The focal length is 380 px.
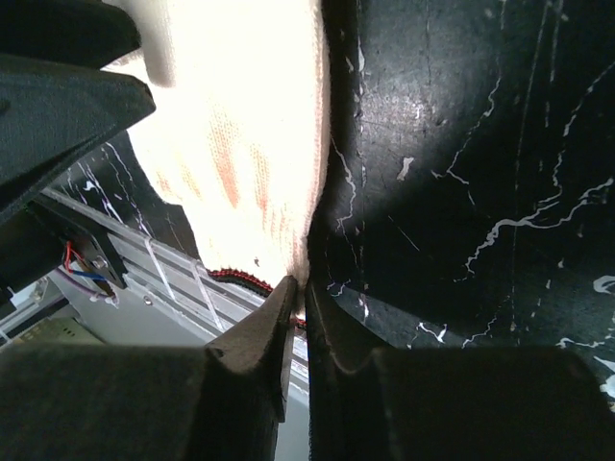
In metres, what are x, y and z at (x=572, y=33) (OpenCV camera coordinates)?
(0.047, -0.036, 0.066)

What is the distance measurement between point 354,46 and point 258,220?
0.228ft

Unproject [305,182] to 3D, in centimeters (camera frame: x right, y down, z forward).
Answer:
(-0.1, -1.6, 11.4)

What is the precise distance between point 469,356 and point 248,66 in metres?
0.096

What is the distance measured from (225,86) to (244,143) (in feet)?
0.060

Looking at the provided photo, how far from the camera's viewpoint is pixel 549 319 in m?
0.103

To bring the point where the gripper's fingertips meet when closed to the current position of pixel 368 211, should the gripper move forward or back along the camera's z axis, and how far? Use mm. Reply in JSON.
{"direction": "back", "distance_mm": 30}

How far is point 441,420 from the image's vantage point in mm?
29

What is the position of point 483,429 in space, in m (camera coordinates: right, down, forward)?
(0.014, 0.015, 0.029)

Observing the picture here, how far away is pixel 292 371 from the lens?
9.22 inches

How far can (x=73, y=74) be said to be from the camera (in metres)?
0.098

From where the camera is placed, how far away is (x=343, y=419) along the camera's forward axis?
0.051 meters

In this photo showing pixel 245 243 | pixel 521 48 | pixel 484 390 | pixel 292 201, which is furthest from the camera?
pixel 245 243

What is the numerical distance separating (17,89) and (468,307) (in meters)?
0.140

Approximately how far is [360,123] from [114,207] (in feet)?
0.691

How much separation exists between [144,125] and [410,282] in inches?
4.70

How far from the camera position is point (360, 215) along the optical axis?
122 millimetres

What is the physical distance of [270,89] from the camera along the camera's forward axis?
104mm

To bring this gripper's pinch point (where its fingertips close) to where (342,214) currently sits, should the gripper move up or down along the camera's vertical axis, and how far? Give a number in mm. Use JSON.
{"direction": "up", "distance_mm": 26}

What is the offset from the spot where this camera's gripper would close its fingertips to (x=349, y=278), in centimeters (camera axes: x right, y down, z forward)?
(1.8, -0.3, -0.4)

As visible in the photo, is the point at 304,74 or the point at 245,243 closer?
the point at 304,74

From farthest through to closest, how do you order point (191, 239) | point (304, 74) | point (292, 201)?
1. point (191, 239)
2. point (292, 201)
3. point (304, 74)

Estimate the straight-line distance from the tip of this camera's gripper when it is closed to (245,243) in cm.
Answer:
2.9

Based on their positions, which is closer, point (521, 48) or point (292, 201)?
point (521, 48)

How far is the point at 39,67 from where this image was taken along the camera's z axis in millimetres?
96

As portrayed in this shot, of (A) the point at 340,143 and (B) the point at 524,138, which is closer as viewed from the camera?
(B) the point at 524,138

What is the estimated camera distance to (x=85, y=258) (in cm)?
35.1
